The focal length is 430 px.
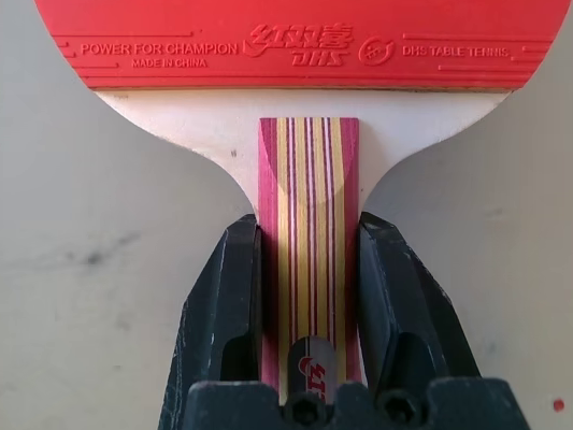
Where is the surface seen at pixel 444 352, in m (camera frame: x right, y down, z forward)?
(0.027, 0.023, 0.072)

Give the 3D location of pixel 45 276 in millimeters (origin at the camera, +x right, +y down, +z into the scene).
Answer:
(-66, 17, 114)

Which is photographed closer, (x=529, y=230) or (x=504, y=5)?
(x=504, y=5)

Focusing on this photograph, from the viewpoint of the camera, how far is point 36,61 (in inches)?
4.62

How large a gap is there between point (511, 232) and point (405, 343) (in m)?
0.074

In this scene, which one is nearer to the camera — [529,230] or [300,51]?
[300,51]

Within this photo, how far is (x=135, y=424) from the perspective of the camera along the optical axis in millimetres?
113

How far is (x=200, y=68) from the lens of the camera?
94 mm

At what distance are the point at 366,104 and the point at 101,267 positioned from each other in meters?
0.082

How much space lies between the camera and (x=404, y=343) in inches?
3.01

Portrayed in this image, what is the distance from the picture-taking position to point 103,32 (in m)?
0.089

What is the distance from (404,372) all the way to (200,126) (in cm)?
6.8

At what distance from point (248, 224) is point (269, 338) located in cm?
2.8

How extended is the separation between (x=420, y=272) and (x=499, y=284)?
5.6 centimetres

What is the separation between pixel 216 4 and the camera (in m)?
0.088

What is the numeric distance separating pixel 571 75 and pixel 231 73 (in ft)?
0.375

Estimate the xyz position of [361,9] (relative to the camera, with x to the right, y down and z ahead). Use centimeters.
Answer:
(1.6, -4.5, 9.1)

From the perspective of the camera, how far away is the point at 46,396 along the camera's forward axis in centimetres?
11.2

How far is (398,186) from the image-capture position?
0.128 meters

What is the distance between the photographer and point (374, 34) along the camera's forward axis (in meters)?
0.094

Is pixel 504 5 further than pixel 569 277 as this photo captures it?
No
